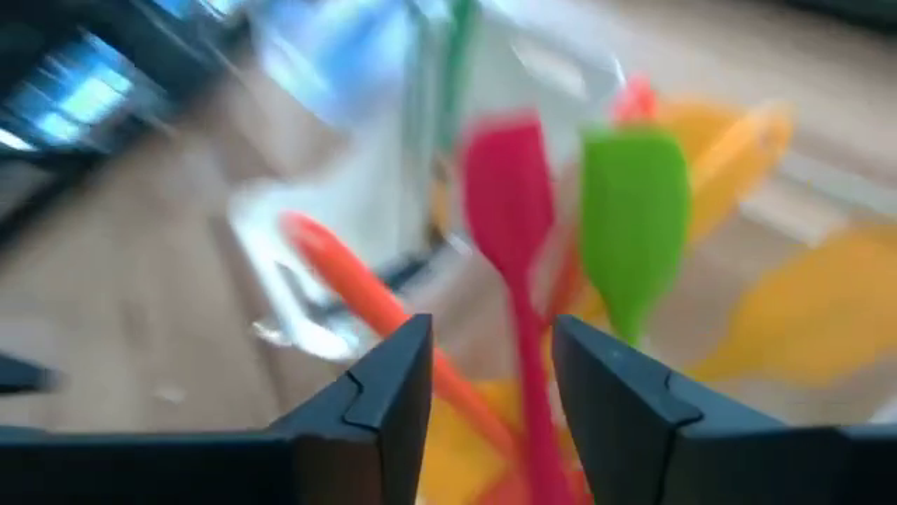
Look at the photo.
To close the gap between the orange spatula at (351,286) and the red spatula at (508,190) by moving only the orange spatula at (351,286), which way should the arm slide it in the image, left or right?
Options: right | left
right
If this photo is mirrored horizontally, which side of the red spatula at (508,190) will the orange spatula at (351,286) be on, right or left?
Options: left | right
right
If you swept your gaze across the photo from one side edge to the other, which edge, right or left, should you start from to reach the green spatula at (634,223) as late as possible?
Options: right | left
left
